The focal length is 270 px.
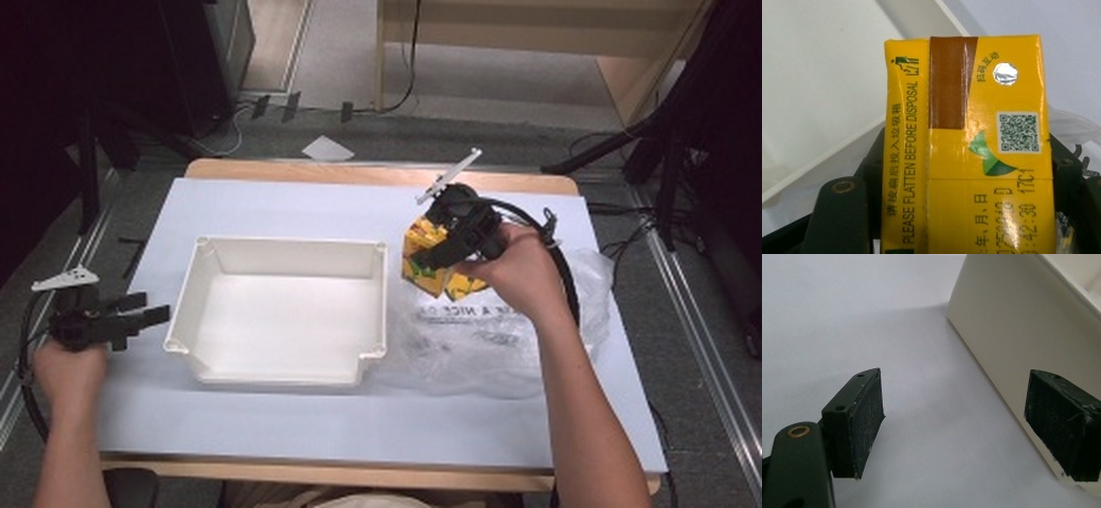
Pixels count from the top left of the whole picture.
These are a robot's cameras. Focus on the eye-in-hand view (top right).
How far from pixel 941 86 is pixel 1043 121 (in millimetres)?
31

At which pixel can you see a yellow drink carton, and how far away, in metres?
(969, 157), 0.072 metres

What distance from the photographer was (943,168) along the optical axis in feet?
0.24

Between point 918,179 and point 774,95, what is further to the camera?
point 774,95

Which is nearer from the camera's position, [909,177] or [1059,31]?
[909,177]

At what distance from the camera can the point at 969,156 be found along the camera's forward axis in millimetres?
72

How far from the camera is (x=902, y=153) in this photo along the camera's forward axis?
2.98 inches

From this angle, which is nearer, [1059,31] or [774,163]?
[774,163]

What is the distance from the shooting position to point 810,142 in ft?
0.84

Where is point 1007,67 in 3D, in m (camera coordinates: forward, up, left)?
(0.077, 0.017, -0.023)

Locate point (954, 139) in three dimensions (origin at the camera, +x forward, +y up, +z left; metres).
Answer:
(0.074, -0.003, -0.007)

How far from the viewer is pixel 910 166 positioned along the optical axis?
0.07 metres

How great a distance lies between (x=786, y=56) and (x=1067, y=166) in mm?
286

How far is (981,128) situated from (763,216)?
0.819 ft

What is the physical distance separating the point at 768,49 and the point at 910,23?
14.7 cm

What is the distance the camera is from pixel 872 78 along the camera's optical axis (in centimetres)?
26.7

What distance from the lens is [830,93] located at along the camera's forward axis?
0.27 metres

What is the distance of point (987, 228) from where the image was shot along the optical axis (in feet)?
0.22
